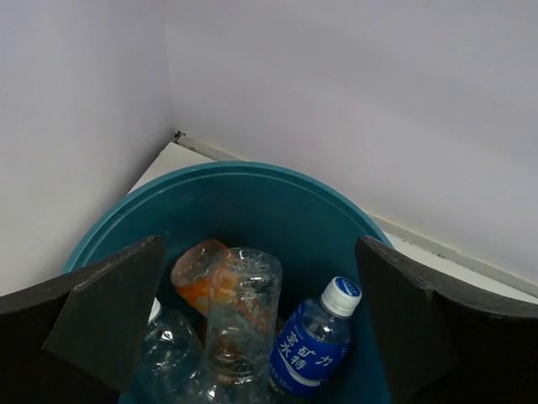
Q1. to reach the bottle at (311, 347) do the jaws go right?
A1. Yes

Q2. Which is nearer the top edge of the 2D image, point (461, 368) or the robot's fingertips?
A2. The robot's fingertips

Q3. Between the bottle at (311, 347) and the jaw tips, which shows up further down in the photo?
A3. The bottle at (311, 347)

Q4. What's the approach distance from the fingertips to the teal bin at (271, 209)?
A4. 113 mm

